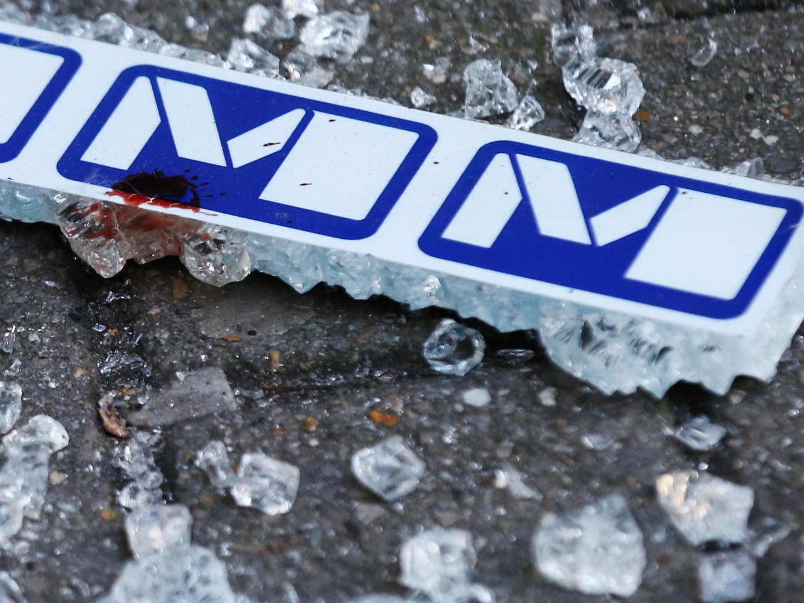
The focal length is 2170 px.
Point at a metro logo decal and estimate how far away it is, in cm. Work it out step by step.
Pixel: (612, 229)
Opposite edges: (445, 203), (780, 254)
Apparent span = √((780 - 445)² + (254 - 203)²) = 339 px
True span ≈ 6.0 cm
Depth = focal length · true span / apparent span = 2170 · 6.0 / 339 = 38.4 cm
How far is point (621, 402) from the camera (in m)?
0.374
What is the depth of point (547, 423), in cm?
37.1
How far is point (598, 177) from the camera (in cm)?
38.9
